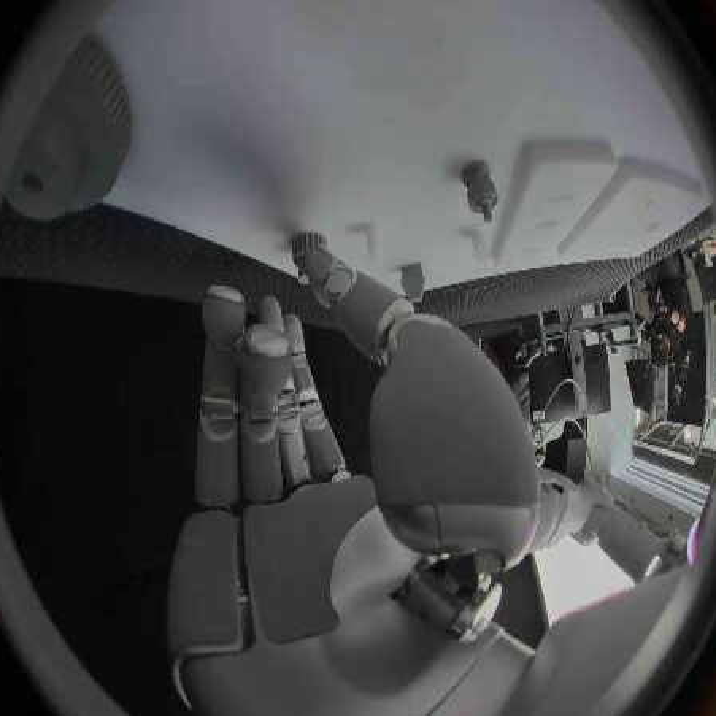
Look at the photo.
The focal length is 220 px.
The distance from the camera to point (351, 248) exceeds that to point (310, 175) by 6.4 centimeters.
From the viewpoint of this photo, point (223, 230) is 9.7 centimeters away.
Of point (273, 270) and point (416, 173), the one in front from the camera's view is point (416, 173).
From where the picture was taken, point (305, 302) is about 25.6 centimeters away.
